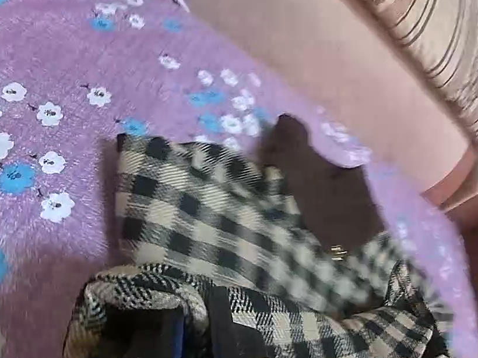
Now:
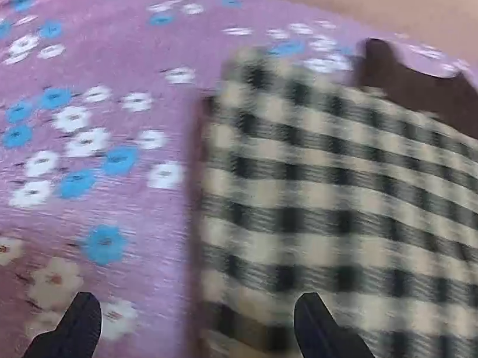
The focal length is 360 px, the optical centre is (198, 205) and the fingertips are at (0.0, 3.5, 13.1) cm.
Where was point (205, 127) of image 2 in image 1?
[106, 163]
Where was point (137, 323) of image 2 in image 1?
[4, 352]
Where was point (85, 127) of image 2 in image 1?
out of view
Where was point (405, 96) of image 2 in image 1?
[300, 182]
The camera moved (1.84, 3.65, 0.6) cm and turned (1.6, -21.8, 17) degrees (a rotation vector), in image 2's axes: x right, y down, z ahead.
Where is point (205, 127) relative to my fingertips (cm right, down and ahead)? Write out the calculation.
Match in image 1: (106, 163)
Lens distortion: small
Corrected for the turn = (106, 163) rotated by (-1.6, 21.8, -17) degrees = (237, 182)
Shift in y = 182 - 127 = 55 px
Pixels from centre = 182 - 205 = -23 px
Depth = (focal length · move down - pixels from centre · move ahead) / shift = (360 · 3.65 - (-23) · 0.6) / 55 = (1314 - (-13.8)) / 55 = 1327.8 / 55 = 24.1 cm
Right of the camera ≈ 0.5 cm
Down from the camera ≈ -5.4 cm
From the fingertips = (right, down, depth) - fingertips = (0.5, -5.4, 24.1) - (0.0, 3.5, 13.1) = (0.5, -8.9, 11.0) cm
Would the fingertips close on that exact spot? no
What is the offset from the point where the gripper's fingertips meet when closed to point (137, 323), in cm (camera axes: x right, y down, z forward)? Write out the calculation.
Match in image 1: (4, 352)
Lens distortion: too large to triangulate
Depth ≈ 15.5 cm
Right of the camera ≈ -2.7 cm
Down from the camera ≈ 5.4 cm
From the fingertips = (right, down, depth) - fingertips = (-2.7, 5.4, 15.5) - (0.0, 3.5, 13.1) = (-2.7, 1.9, 2.4) cm
Would the fingertips close on that exact spot? no
